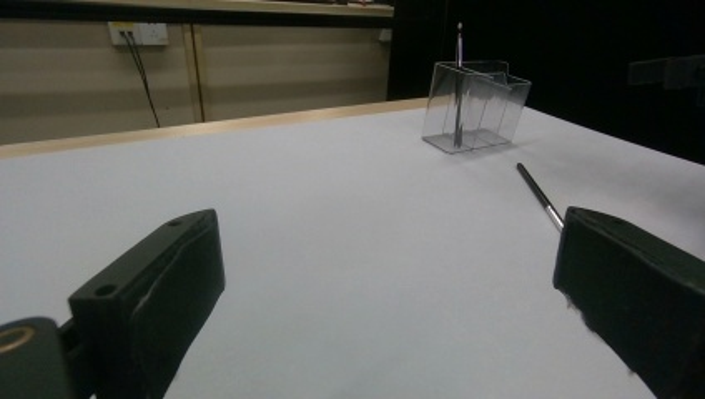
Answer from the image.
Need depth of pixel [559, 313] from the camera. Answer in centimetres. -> Around 24.3 centimetres
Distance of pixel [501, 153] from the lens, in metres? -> Around 0.476 metres
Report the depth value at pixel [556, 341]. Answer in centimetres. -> Around 22.3 centimetres
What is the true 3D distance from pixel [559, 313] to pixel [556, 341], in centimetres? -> Around 2.7 centimetres
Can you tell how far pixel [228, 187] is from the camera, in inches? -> Around 13.4 inches
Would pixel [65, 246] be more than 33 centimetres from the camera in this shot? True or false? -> False
